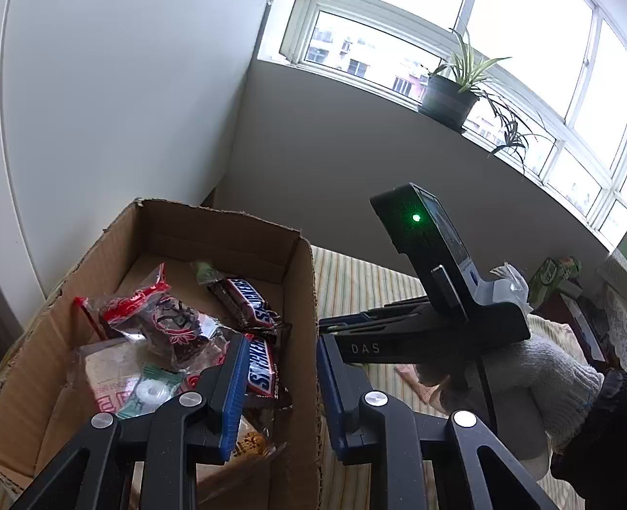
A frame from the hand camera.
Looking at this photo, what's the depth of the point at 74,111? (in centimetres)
14.9 cm

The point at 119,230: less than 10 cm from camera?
no

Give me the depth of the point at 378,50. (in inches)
45.9 in

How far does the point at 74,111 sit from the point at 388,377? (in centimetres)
34.6 cm

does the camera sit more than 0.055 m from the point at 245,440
yes

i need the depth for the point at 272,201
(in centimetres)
78.3 cm

